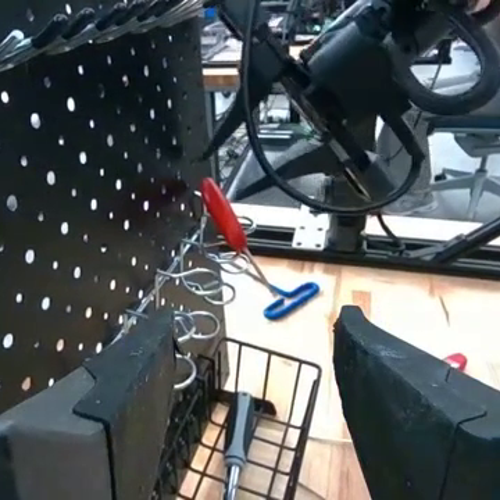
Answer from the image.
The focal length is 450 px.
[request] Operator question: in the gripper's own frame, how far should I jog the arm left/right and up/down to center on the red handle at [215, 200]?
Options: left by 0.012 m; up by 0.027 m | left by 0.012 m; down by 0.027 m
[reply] left by 0.012 m; down by 0.027 m
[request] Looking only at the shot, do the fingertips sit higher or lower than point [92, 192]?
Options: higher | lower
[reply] lower
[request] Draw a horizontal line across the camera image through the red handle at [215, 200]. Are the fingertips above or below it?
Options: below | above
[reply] below
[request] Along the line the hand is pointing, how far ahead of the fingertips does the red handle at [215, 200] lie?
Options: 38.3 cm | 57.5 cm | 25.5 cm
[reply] 25.5 cm
